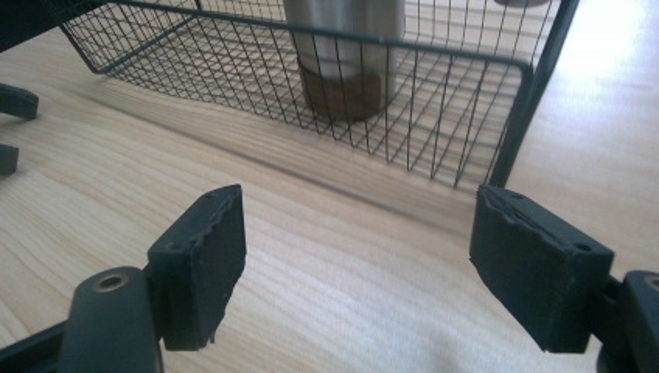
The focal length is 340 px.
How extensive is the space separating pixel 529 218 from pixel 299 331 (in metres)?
0.10

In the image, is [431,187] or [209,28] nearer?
[431,187]

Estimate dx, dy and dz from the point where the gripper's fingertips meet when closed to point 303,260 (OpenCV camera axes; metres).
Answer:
(-0.021, 0.030, 0.054)

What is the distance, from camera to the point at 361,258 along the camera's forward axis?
162 mm

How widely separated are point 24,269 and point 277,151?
156mm

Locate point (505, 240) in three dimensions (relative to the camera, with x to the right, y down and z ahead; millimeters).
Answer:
(44, 13, 83)

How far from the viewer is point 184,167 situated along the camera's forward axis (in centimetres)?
22.6

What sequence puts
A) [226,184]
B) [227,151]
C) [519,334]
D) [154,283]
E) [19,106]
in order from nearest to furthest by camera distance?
1. [154,283]
2. [519,334]
3. [226,184]
4. [227,151]
5. [19,106]

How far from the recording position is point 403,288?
14.9cm

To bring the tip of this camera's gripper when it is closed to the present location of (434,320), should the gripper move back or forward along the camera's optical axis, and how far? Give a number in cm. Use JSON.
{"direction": "forward", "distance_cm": 2.6}

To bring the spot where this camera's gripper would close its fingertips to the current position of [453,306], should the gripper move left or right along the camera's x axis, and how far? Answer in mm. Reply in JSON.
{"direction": "right", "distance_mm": 43}

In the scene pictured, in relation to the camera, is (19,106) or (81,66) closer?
(19,106)

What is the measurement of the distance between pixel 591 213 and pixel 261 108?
0.703 ft

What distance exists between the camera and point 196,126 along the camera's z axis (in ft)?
0.84

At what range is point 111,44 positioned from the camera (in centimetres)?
39.0

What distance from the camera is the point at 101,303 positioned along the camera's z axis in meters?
0.06

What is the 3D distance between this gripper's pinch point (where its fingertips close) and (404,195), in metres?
0.08

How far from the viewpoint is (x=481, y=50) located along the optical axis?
0.884 ft

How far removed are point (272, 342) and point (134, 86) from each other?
11.10 inches

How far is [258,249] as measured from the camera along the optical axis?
0.570ft

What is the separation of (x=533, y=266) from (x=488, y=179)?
113mm

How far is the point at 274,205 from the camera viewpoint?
0.19 m

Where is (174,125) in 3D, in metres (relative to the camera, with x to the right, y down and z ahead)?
(-0.119, -0.047, 0.260)

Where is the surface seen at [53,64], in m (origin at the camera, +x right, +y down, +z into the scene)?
(-0.310, -0.137, 0.378)

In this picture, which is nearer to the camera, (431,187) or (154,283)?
(154,283)

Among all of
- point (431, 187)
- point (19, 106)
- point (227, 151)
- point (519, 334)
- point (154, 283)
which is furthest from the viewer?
point (19, 106)
